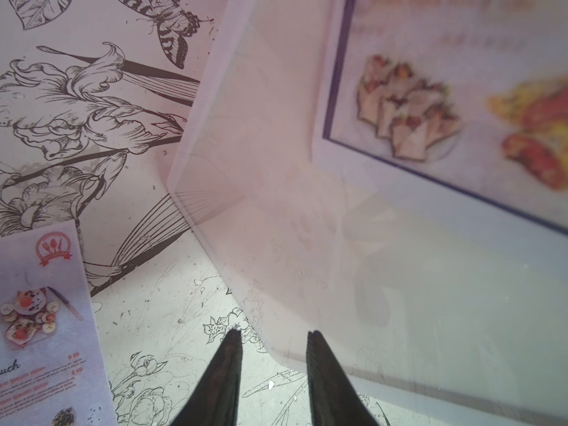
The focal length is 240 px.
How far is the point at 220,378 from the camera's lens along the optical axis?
2.71 inches

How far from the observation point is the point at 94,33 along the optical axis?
0.663 feet

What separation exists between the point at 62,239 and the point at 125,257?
1.72 inches

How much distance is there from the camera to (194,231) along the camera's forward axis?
0.20m

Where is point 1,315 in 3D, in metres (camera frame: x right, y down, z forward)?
(-0.188, 0.063, 0.153)

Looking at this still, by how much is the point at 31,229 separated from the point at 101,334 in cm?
8.7

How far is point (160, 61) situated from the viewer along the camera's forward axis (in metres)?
0.22

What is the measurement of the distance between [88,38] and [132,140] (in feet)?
0.31

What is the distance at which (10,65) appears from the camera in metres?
0.18

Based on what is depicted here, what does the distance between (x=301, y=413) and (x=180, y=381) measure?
10.4cm

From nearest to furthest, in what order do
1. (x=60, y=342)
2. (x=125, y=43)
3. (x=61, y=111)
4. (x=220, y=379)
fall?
(x=220, y=379), (x=60, y=342), (x=61, y=111), (x=125, y=43)

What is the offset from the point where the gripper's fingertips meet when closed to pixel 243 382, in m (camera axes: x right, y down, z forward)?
(-0.030, 0.080, 0.099)

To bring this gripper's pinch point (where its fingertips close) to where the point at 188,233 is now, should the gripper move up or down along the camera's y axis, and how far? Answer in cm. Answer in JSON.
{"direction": "up", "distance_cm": 3.3}

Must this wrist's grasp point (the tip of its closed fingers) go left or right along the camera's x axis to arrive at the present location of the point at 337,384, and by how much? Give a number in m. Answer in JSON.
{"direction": "right", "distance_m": 0.018}

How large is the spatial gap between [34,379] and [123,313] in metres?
0.06

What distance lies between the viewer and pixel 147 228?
19.1cm

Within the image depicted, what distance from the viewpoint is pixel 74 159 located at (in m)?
0.18

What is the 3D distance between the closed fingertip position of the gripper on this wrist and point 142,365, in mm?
140

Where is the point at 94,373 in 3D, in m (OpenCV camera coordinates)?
(-0.132, 0.105, 0.164)

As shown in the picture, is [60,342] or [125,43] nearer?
[60,342]

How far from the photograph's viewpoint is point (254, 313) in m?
0.21

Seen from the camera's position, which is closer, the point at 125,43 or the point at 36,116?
the point at 36,116

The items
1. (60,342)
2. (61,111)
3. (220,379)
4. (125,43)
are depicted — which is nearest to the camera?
(220,379)

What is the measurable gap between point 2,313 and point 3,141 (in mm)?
116

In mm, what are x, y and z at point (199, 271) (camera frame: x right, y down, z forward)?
(-71, 45, 198)

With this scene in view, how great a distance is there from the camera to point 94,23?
0.20 m

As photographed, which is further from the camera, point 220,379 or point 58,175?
point 58,175
